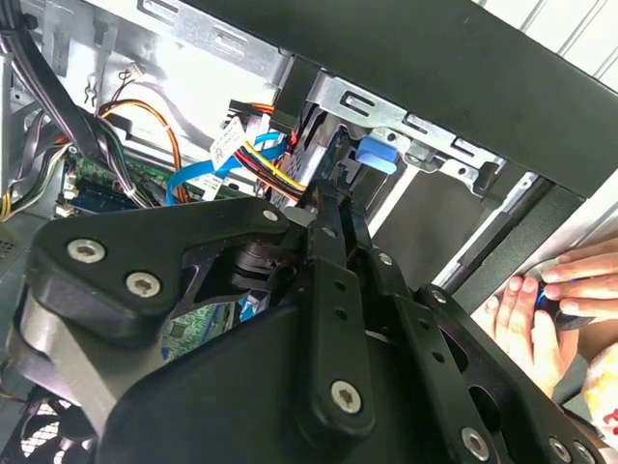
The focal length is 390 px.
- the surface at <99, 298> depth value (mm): 63
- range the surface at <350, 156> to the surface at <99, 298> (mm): 119
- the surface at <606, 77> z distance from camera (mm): 300
